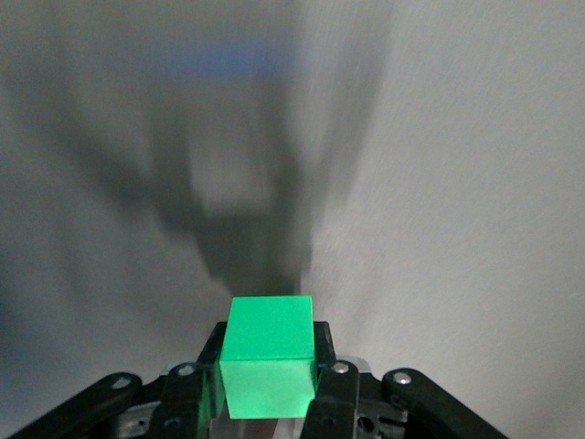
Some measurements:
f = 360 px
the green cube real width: 3 cm
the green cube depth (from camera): 12 cm
